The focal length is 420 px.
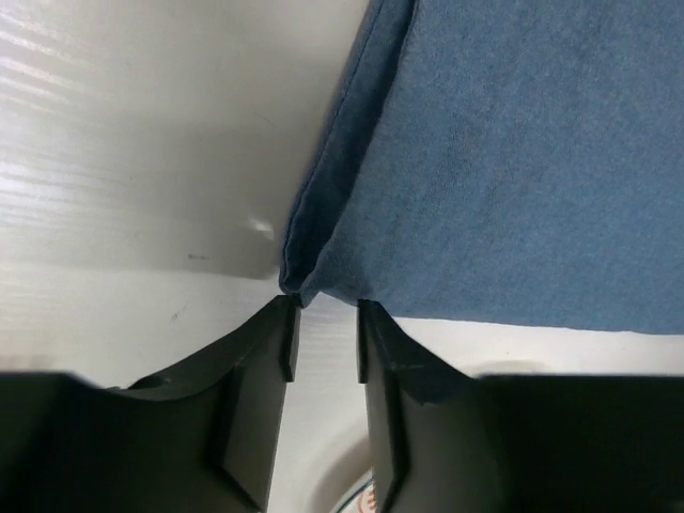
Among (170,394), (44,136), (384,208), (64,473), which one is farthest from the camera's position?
(384,208)

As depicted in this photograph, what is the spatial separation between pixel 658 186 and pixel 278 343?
0.192 metres

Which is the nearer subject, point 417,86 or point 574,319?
point 417,86

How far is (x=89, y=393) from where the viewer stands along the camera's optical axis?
0.134ft

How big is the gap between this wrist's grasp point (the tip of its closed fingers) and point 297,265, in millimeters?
18

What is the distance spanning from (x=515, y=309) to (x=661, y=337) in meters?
0.214

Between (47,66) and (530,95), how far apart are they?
0.141m

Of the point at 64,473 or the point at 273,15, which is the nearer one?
the point at 64,473

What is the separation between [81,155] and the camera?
10.9cm

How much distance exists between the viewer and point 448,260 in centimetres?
17.5

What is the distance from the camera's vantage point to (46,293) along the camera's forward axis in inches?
5.01

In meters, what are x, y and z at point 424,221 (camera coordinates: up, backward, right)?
(0.015, -0.159, 0.031)

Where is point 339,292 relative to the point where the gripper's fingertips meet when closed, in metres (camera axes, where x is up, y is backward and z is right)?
(0.004, -0.018, 0.005)

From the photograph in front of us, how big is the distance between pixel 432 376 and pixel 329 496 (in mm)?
249

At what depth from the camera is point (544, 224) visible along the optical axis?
18.3cm

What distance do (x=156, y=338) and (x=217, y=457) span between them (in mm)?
89

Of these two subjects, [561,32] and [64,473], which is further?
[561,32]

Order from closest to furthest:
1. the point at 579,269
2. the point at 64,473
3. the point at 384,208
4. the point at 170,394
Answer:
the point at 64,473 → the point at 170,394 → the point at 384,208 → the point at 579,269

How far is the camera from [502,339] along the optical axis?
0.807 ft

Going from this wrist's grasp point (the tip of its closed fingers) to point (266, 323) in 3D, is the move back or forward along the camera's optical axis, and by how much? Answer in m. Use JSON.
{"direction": "back", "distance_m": 0.030}

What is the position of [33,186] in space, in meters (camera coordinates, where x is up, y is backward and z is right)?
(0.019, -0.109, -0.081)

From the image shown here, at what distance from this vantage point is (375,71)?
0.122 m

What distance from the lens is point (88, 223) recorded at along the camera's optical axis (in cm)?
12.0

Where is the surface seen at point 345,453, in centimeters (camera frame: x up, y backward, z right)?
(-11.9, -25.8, 0.2)

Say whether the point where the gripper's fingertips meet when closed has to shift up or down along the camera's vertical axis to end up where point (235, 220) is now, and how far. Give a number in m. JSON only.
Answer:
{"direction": "up", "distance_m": 0.030}

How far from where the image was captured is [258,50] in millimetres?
110

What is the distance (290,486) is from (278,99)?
231 millimetres
